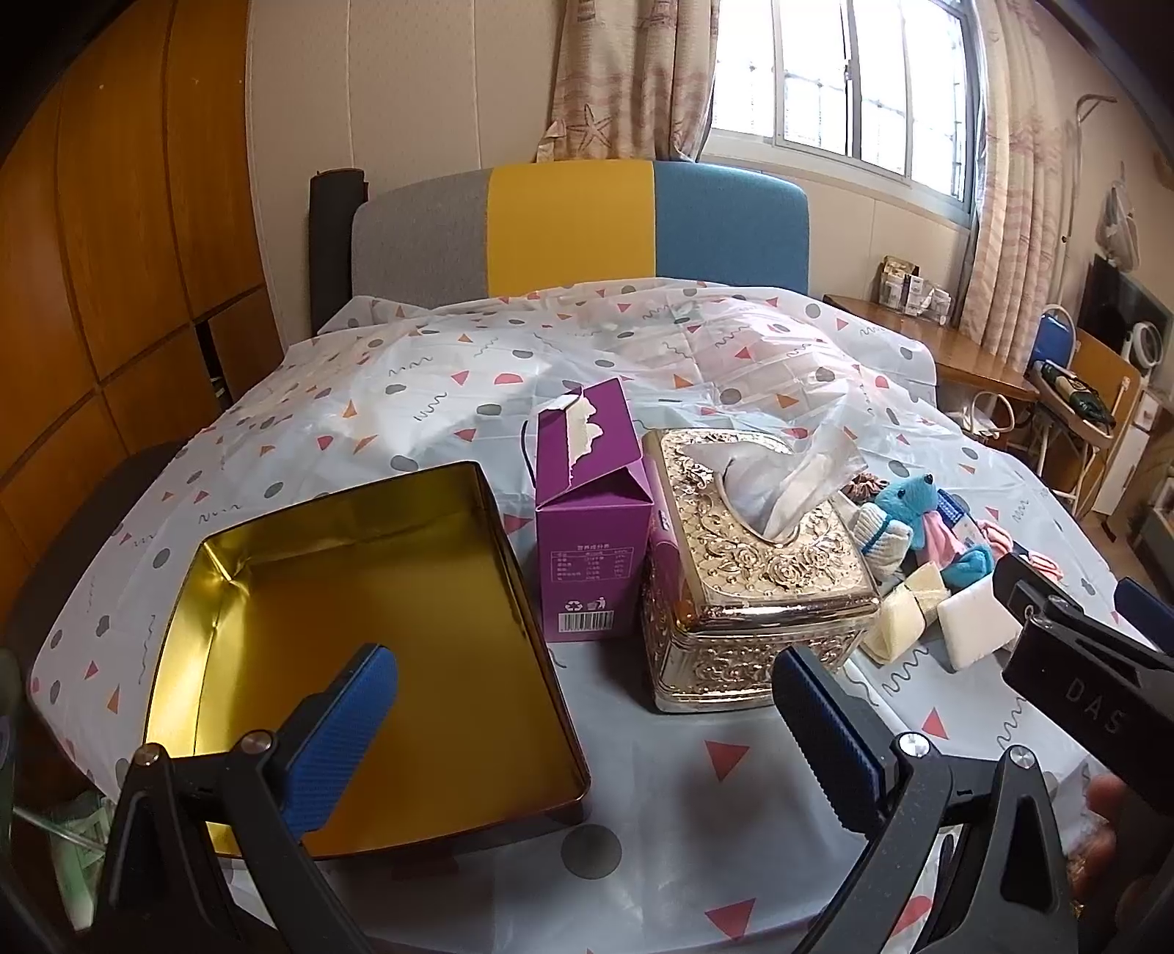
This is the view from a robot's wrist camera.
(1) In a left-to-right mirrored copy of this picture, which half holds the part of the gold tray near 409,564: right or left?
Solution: right
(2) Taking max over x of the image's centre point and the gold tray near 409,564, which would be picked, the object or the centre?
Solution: the centre
